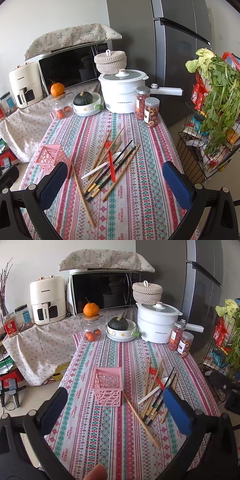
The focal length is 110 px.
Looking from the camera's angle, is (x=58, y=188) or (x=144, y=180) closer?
(x=58, y=188)

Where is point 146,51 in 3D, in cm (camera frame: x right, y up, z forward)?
(16.7, 43.8, 61.2)

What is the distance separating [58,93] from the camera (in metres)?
0.529

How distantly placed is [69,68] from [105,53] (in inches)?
9.23

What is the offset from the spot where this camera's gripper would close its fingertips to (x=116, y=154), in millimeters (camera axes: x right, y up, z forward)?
(-7, -69, 244)

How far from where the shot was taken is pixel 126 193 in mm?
265

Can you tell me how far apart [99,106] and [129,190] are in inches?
14.87

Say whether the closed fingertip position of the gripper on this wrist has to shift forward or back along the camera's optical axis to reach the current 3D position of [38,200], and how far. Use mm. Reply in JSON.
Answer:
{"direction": "back", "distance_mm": 78}

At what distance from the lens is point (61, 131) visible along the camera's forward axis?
0.493 metres

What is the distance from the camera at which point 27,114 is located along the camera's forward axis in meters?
0.600

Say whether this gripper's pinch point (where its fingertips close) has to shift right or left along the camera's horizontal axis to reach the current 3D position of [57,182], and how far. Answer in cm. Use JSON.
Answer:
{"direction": "left", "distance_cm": 5.1}

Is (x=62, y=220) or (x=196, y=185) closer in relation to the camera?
(x=196, y=185)

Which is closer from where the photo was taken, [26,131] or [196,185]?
[196,185]

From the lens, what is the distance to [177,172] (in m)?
0.079

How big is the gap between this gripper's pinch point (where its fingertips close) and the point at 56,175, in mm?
69

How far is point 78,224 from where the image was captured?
0.187m

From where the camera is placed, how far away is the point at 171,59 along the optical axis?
1.797 feet

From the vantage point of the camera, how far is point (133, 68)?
2.603 ft

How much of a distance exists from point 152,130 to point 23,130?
2.800 feet

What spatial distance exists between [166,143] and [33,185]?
0.420 m

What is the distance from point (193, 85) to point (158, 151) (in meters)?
0.319

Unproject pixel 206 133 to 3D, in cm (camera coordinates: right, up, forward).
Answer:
(36.9, -4.7, 38.0)

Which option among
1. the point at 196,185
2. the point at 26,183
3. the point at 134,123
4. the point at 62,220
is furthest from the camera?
the point at 134,123

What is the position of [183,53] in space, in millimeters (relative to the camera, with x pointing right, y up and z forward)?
(420, 446, 573)

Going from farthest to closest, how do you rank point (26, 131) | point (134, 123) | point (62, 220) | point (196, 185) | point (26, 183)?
point (26, 131) → point (134, 123) → point (26, 183) → point (62, 220) → point (196, 185)

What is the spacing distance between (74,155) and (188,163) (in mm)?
553

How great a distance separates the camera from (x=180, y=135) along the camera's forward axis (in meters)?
0.554
